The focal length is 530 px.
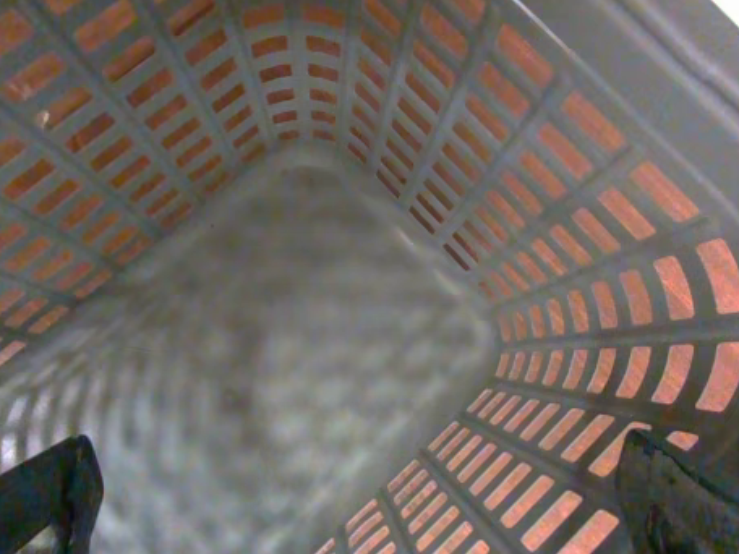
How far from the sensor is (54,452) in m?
0.082

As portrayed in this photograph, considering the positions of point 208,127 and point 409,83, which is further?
point 208,127

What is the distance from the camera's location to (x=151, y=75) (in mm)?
256

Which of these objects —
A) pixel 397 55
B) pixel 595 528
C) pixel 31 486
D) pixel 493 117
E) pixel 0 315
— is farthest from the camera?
pixel 0 315

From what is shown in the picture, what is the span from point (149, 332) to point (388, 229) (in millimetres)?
190

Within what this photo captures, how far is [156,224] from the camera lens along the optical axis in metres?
0.358

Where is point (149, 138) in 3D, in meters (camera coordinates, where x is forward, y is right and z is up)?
(0.289, -0.122, 0.077)

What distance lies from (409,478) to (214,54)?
276 millimetres

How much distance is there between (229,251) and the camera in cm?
38.9

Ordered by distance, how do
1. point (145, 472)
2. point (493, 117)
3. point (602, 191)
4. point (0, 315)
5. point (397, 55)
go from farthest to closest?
point (145, 472) > point (0, 315) > point (397, 55) > point (493, 117) > point (602, 191)

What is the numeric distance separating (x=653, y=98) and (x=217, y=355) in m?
0.311

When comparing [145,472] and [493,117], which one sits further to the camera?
[145,472]

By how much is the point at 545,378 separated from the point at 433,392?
0.105 metres

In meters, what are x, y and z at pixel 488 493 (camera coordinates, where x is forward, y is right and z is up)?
(0.244, 0.055, -0.101)

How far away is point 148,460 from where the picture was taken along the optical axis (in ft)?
1.183

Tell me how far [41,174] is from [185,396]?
0.181 m

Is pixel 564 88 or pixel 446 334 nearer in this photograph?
pixel 564 88

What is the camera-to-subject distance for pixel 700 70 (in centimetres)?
14.5

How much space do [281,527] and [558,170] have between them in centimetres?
29.2

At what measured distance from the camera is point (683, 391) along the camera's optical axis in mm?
185

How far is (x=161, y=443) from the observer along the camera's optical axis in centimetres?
36.3

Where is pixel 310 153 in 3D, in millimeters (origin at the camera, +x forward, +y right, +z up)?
(401, -45, 95)

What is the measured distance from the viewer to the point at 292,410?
0.371 metres
